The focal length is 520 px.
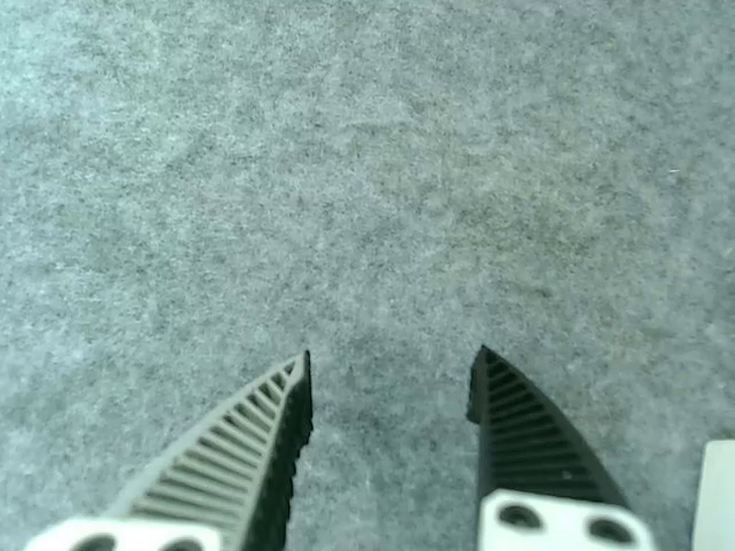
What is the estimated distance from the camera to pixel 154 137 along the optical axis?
188 mm

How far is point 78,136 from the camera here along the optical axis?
185 mm

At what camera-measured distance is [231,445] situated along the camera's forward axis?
96 mm

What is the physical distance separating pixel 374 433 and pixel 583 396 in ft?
0.235

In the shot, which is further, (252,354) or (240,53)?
(240,53)

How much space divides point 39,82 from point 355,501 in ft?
0.602

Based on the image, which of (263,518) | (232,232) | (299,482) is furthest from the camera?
(232,232)

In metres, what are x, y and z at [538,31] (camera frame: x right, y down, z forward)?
(0.071, -0.100, 0.215)

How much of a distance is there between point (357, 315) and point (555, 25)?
0.488ft

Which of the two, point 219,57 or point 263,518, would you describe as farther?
point 219,57

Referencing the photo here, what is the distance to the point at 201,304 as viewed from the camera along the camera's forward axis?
0.566ft

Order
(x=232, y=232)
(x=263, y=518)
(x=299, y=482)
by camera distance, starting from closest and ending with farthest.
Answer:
(x=263, y=518), (x=299, y=482), (x=232, y=232)

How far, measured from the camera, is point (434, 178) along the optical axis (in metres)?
0.193

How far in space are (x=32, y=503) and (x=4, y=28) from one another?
0.170m

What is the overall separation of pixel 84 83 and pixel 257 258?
0.093 metres

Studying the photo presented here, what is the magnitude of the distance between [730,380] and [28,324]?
0.237m

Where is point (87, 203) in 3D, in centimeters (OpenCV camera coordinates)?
(-9.5, -2.4, 17.9)

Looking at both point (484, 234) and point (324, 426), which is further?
point (484, 234)

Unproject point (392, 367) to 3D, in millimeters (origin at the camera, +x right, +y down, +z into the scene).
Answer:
(9, 31, 172)

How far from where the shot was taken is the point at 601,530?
71 mm

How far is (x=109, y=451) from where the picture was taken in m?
0.158

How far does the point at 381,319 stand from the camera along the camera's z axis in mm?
176

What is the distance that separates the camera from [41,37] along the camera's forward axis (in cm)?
19.4
